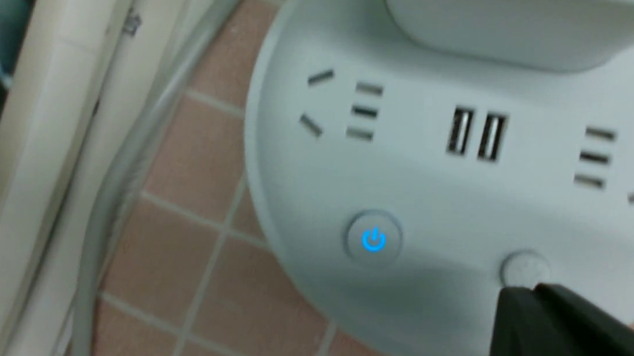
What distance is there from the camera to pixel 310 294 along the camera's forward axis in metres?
0.15

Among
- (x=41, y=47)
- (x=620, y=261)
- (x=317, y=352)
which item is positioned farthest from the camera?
(x=317, y=352)

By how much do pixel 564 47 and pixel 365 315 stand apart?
0.09 m

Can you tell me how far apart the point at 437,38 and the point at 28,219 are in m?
0.14

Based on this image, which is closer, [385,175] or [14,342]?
[385,175]

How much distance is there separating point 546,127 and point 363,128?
49 millimetres

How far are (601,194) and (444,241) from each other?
0.142ft

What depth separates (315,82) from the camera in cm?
14.9

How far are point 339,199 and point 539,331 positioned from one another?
2.71 inches

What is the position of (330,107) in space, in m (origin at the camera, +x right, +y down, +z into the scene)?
(0.004, -0.020, 0.148)

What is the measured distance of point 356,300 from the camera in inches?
5.88

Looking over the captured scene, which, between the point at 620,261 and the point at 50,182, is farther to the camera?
the point at 50,182

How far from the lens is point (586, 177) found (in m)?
0.14

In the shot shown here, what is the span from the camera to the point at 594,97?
0.450ft

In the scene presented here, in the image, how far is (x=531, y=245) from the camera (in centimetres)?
13.9

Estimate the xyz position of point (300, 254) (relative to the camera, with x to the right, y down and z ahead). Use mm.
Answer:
(-5, 22, 152)

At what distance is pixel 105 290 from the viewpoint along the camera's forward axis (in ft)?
0.62

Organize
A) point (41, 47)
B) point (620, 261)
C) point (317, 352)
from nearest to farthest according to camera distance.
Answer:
point (620, 261) → point (41, 47) → point (317, 352)

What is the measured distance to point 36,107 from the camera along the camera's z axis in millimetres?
161

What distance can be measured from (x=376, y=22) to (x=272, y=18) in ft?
0.16

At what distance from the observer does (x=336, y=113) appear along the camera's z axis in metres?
0.15

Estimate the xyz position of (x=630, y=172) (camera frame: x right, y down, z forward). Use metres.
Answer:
(0.083, -0.001, 0.136)

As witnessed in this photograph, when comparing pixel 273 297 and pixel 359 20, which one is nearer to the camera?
pixel 359 20
